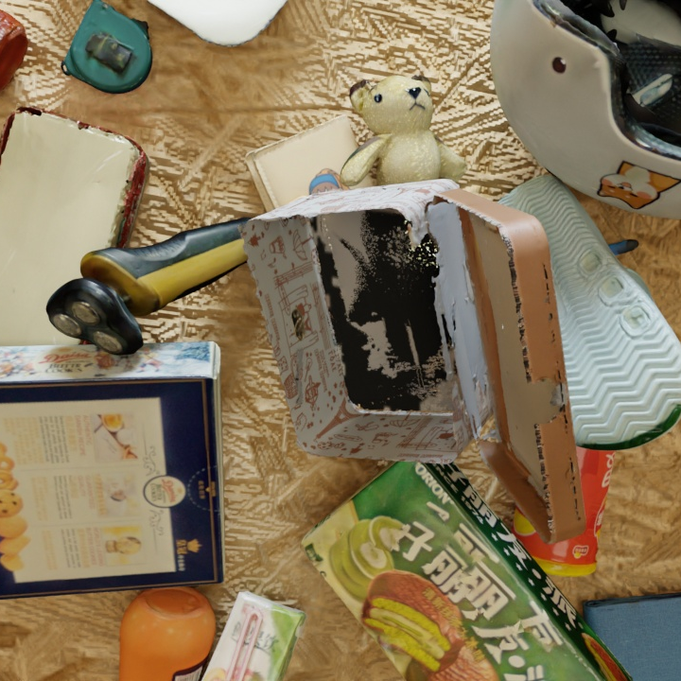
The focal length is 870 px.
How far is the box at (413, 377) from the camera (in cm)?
53.7
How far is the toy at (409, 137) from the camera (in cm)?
62.3
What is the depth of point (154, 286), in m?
0.545
